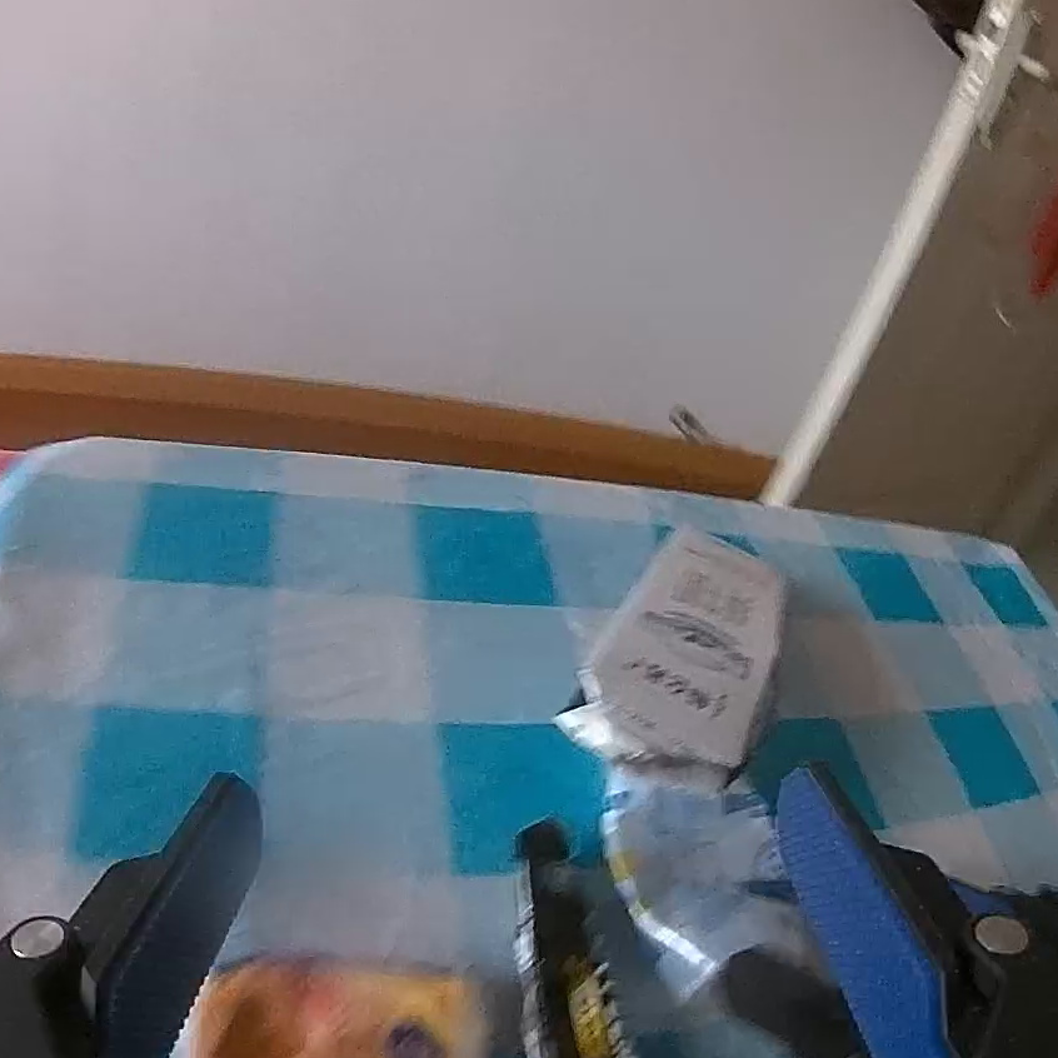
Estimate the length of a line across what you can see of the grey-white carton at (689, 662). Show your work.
Actual size ~ 5.8 cm
Endpoints: (606, 622), (771, 702)
Apparent size = sqrt((771 - 606)**2 + (702 - 622)**2) = 183 px
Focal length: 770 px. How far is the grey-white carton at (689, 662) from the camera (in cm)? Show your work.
Depth = focal length * actual size / apparent size = 770 * 5.8 / 183 = 24.4 cm
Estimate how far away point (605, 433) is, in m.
1.53
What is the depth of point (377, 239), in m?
1.20
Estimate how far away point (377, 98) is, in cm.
102.0
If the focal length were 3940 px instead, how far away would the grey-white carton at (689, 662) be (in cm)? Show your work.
Depth = focal length * actual size / apparent size = 3940 * 5.8 / 183 = 124.9 cm
